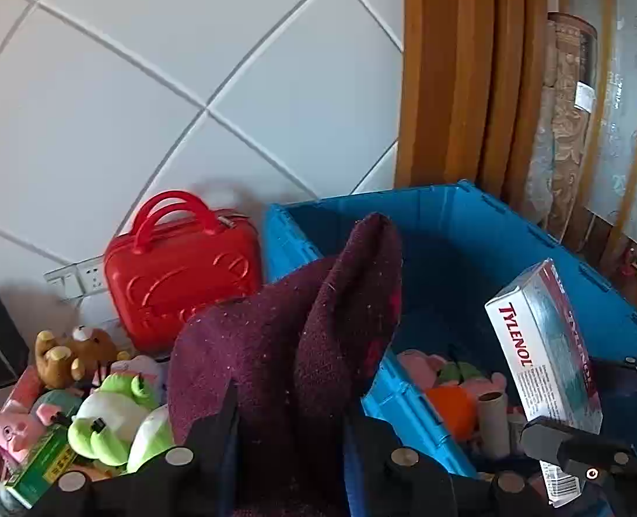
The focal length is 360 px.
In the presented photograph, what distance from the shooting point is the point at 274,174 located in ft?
2.52

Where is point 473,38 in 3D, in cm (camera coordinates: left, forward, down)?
(-34.8, 63.2, -48.9)

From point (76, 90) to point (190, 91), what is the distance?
0.22 m

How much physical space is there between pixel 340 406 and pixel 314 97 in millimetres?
733

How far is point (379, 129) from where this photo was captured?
841 millimetres

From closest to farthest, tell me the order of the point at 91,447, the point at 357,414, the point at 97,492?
the point at 97,492, the point at 357,414, the point at 91,447

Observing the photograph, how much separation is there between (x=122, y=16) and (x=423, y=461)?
719 millimetres

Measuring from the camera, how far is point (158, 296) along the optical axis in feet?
1.98

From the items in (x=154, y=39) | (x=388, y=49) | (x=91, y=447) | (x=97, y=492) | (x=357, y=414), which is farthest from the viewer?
(x=388, y=49)

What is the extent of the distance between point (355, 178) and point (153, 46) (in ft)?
1.82

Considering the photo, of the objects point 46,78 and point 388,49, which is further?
point 388,49

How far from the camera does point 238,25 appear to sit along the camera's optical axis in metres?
0.57

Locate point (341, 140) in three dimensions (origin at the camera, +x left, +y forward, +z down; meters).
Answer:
(-0.056, 0.807, -0.275)

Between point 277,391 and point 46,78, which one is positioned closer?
point 277,391

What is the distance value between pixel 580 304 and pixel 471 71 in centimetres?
53.6

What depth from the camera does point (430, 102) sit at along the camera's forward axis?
2.417 ft

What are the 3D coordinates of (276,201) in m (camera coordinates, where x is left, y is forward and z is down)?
(0.094, 0.803, -0.129)

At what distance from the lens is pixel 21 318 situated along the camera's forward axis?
0.58 meters

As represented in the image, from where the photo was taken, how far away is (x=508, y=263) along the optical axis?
23.46 inches

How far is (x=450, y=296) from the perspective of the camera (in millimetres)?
748

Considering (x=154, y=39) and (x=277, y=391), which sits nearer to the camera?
(x=277, y=391)

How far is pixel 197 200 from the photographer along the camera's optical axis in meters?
0.63

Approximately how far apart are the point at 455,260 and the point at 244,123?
51.2 centimetres
